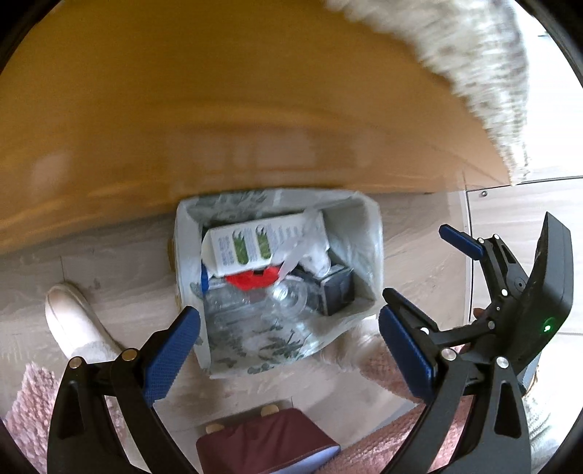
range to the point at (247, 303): 34 centimetres
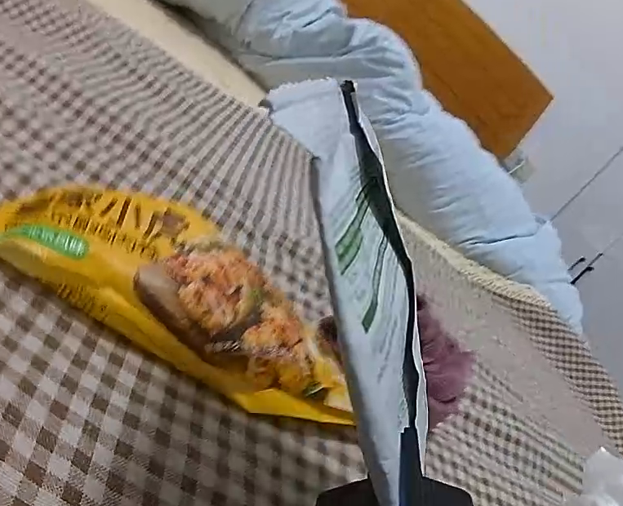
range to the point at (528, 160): 203 centimetres
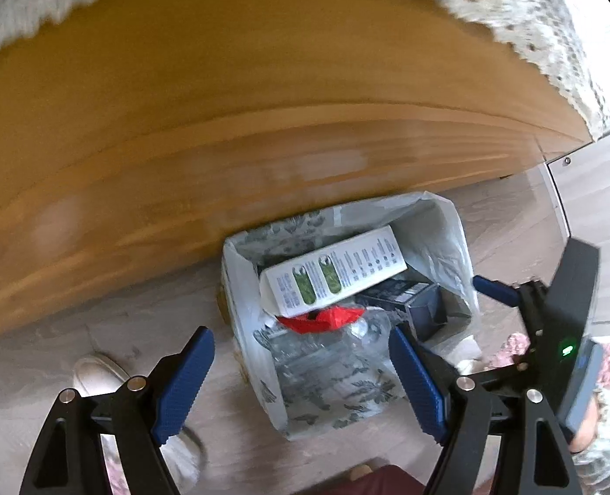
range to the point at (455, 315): 32 centimetres
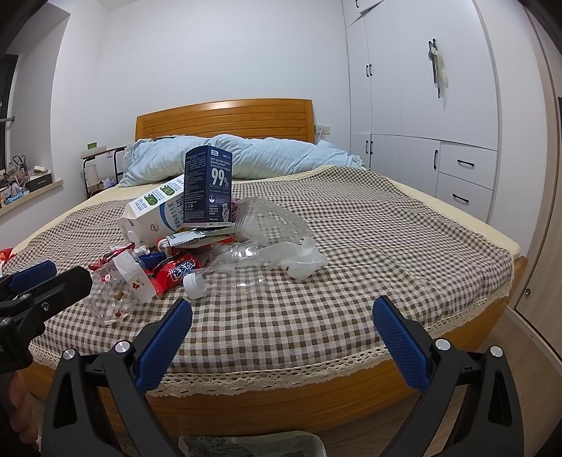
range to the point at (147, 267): 29 centimetres
